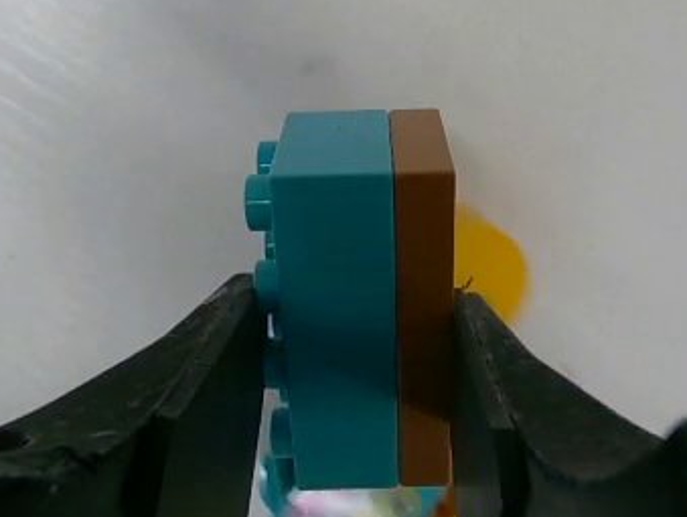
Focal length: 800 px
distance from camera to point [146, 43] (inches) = 8.8
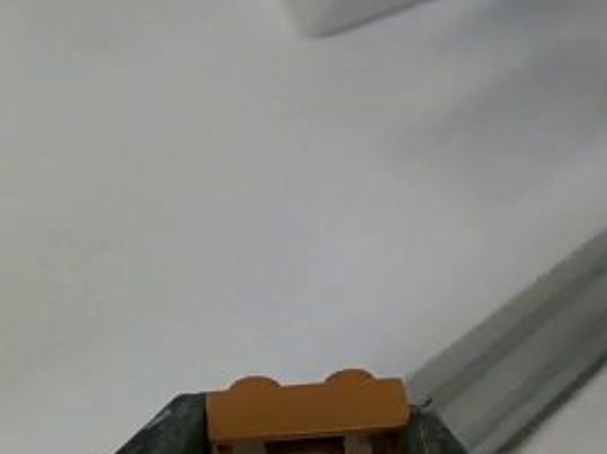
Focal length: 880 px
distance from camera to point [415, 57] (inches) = 21.5
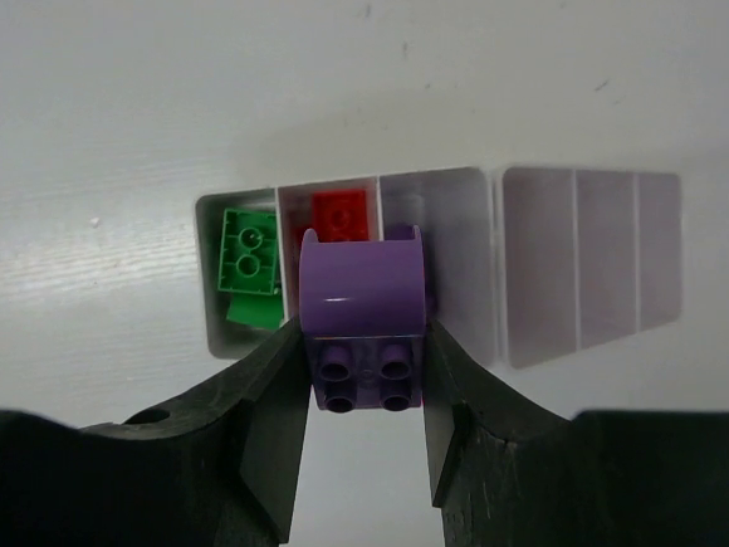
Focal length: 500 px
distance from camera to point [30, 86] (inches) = 12.7
